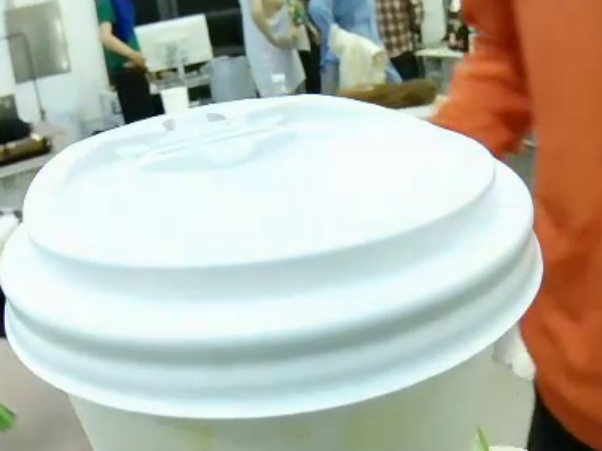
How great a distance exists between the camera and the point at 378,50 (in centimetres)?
273.7

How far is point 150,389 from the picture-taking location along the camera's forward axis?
68 mm

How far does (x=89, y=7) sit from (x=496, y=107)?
620.8 cm

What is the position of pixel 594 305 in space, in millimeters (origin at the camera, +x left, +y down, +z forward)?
(-224, 58, 401)

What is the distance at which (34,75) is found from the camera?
5.62m

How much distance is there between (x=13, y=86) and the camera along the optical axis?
5527 millimetres

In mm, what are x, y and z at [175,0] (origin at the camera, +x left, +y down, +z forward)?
(1374, -2552, 6138)

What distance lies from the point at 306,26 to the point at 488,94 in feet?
9.99

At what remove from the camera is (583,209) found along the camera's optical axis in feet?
1.28

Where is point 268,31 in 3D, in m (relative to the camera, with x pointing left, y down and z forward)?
(0.168, -1.066, 3.068)

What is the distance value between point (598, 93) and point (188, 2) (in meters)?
6.52

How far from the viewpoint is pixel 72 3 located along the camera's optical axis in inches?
221.54

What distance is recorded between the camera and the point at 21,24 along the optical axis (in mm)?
5408

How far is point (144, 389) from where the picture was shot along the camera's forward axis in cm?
6.8

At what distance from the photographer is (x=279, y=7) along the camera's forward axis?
3066 millimetres

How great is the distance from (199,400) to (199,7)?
6807 millimetres

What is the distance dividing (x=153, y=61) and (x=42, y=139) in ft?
9.66
